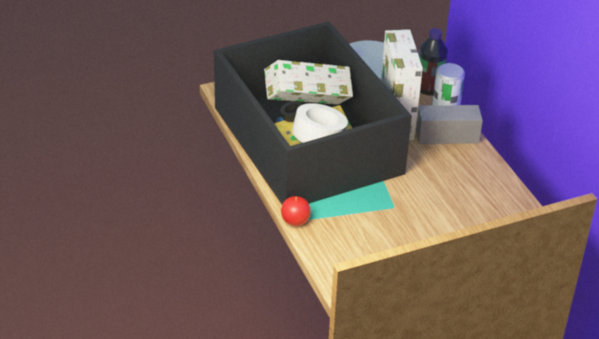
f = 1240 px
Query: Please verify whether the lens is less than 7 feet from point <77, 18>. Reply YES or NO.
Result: NO
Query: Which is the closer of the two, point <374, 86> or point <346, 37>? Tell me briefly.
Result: Point <374, 86>, it seems.
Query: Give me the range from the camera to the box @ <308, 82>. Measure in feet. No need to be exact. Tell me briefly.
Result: Maybe 9 feet.
